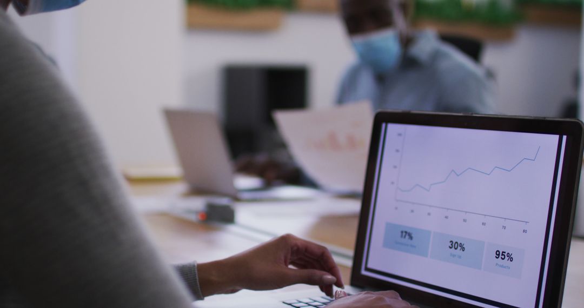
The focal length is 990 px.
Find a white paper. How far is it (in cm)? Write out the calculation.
Pixel: (330, 144)
Endpoints: (277, 111), (365, 168)
Apparent span = √((365 − 277)² + (168 − 111)²) = 105 px
Real span ≈ 24.2 cm
Depth = focal length × real span / apparent span = 990 × 24.2 / 105 = 228.2 cm
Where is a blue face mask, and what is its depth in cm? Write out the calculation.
Pixel: (379, 49)
Endpoints: (351, 39), (401, 55)
Apparent span = √((401 − 351)² + (55 − 39)²) = 52 px
Real span ≈ 14.8 cm
Depth = focal length × real span / apparent span = 990 × 14.8 / 52 = 281.8 cm
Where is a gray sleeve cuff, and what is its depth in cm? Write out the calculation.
Pixel: (190, 278)
Endpoints: (183, 264), (201, 300)
Apparent span = √((201 − 183)² + (300 − 264)²) = 40 px
Real span ≈ 6.2 cm
Depth = focal length × real span / apparent span = 990 × 6.2 / 40 = 153.4 cm
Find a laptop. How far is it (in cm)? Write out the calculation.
Pixel: (218, 160)
Endpoints: (164, 113), (309, 198)
Apparent span = √((309 − 164)² + (198 − 113)²) = 168 px
Real span ≈ 41.3 cm
Depth = focal length × real span / apparent span = 990 × 41.3 / 168 = 243.4 cm
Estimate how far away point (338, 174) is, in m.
2.35
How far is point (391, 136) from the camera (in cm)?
158.6
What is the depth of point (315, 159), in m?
2.35
